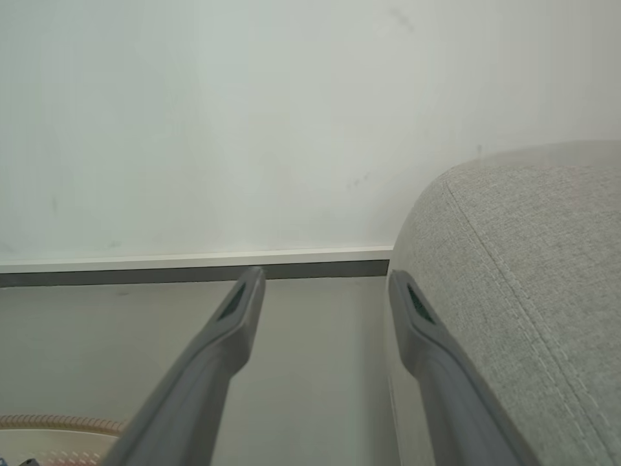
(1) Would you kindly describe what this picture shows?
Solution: A two-fingered gripper reaches over a grey floor towards a pale wall, with a grey fabric-covered piece of furniture on the right and part of a round, patterned rim at the lower left.
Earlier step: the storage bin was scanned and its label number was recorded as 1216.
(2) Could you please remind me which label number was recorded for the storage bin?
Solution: Label number 1216.
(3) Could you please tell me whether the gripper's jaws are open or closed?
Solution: The gripper's jaws are open, with a wide gap between them.
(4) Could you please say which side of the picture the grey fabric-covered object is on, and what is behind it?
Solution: The grey fabric-covered object is on the right side, with a pale wall behind it.
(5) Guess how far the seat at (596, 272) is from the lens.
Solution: Approximately 13 centimeters
